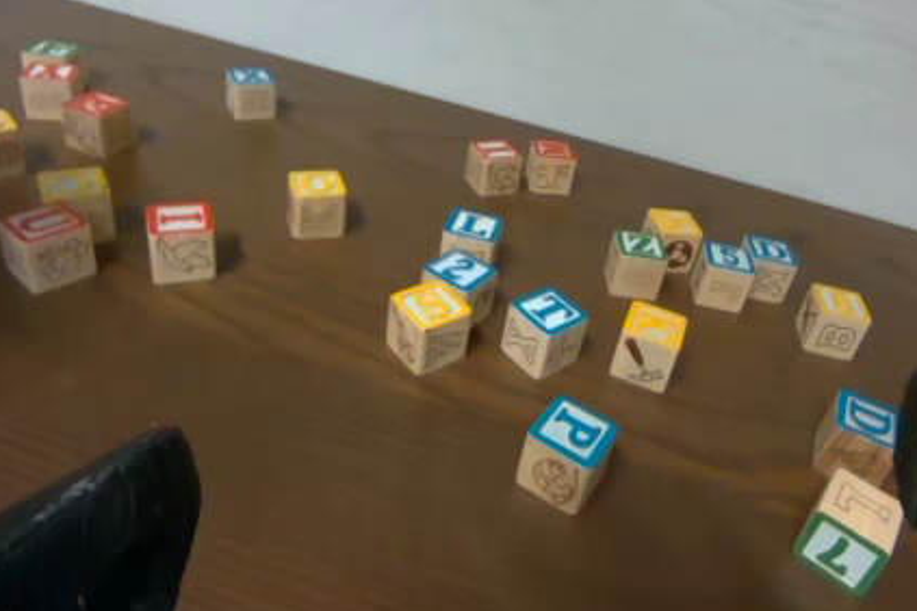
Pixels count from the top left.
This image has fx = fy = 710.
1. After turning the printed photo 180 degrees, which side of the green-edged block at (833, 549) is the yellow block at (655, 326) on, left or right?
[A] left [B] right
[B] right
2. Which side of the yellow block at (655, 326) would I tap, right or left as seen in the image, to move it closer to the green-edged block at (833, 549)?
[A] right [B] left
[B] left
